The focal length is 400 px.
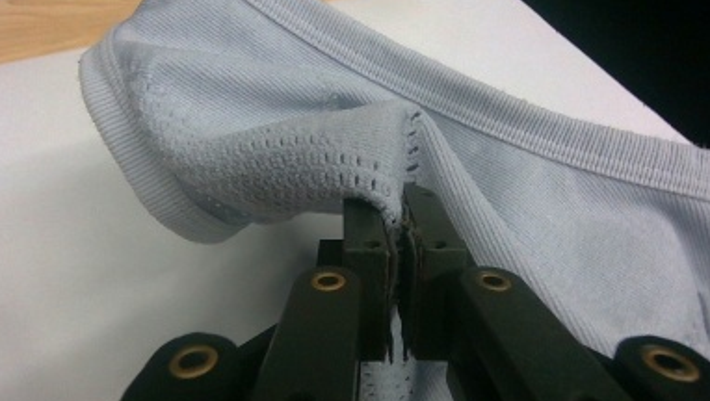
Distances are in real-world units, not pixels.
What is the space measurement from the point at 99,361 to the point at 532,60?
445mm

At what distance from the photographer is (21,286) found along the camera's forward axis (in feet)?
0.619

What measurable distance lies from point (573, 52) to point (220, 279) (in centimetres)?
44.7

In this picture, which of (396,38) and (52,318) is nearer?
(52,318)

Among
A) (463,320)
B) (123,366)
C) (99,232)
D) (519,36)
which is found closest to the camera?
(463,320)

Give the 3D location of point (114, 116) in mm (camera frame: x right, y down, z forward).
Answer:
(-74, -26, 122)

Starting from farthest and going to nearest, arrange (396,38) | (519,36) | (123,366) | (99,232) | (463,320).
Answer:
1. (519,36)
2. (396,38)
3. (99,232)
4. (123,366)
5. (463,320)

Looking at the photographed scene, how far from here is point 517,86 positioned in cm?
38.9

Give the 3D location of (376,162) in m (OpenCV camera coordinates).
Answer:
(0.005, -0.009, 0.097)

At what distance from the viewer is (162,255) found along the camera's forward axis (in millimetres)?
215

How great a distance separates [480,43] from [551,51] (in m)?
0.092

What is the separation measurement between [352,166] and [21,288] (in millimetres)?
190

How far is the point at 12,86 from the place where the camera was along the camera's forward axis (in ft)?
0.802

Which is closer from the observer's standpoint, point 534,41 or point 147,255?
point 147,255

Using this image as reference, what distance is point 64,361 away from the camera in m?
0.178

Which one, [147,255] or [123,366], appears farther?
[147,255]

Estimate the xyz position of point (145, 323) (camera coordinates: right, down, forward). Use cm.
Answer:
(-10.3, 6.1, 19.5)

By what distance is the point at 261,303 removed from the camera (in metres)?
0.216

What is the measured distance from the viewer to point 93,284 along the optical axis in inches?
7.78

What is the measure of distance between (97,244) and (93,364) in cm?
6.2

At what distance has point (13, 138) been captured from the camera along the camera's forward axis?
0.227 meters

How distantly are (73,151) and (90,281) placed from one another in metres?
0.084

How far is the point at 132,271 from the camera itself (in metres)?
0.206
